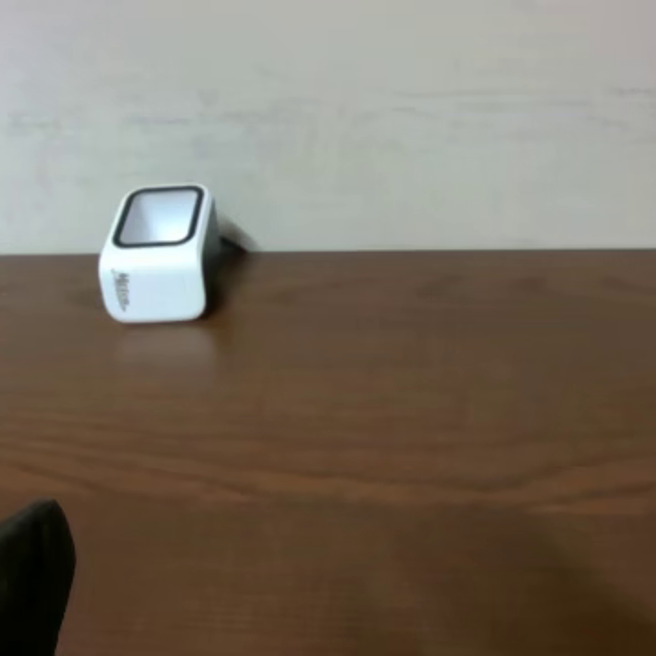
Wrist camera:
Sideways move to line up with the scanner at [159, 256], please.
15.9 centimeters left.
What depth would a depth sensor at the camera report for the scanner at [159, 256]?
47.8 centimeters.
